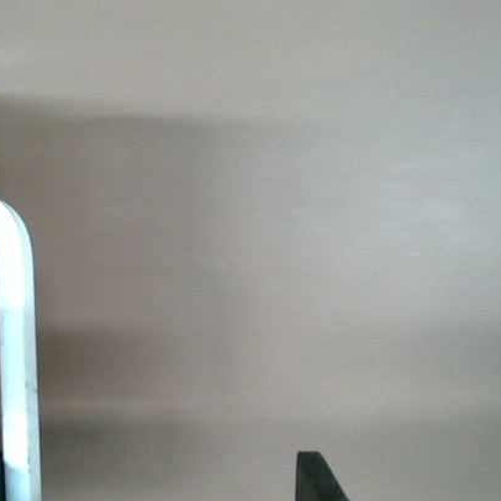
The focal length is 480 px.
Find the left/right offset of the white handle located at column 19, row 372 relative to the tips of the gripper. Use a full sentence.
Compared with the fingertips, the white handle located at column 19, row 372 sits off to the side by 3.7 cm left.
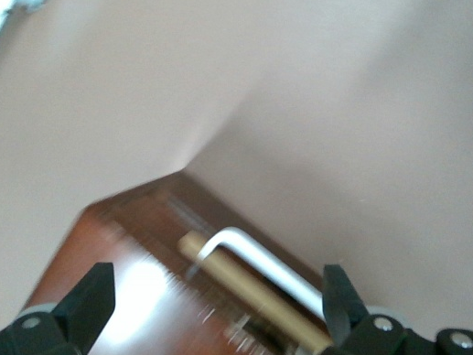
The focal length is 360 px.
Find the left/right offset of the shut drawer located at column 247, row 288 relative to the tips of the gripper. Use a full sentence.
Compared with the fingertips, the shut drawer located at column 247, row 288 sits off to the side by 1.6 cm right.
